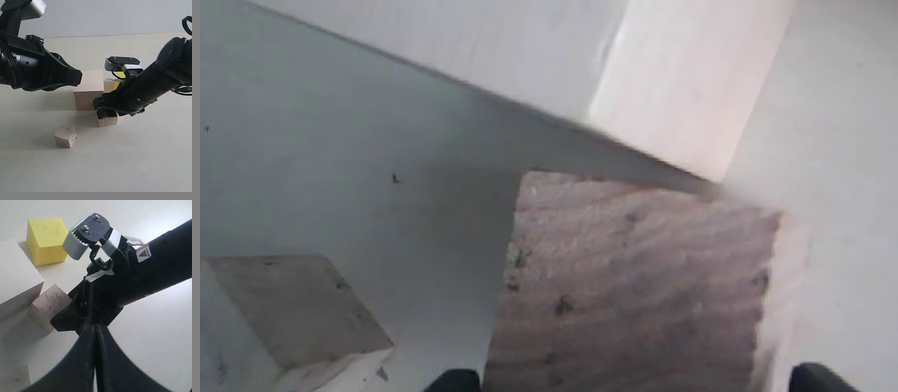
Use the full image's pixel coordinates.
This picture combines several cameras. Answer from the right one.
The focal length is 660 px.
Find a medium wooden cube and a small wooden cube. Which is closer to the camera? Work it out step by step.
Medium wooden cube: at (637, 340), depth ≈ 11.3 cm
Small wooden cube: at (288, 345), depth ≈ 16.4 cm
Comparison: 11.3 < 16.4
Closer: medium wooden cube
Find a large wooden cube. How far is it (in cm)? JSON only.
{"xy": [537, 30], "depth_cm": 8.9}
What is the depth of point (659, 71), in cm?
10.0
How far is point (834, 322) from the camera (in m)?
0.151
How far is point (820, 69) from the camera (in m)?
0.154
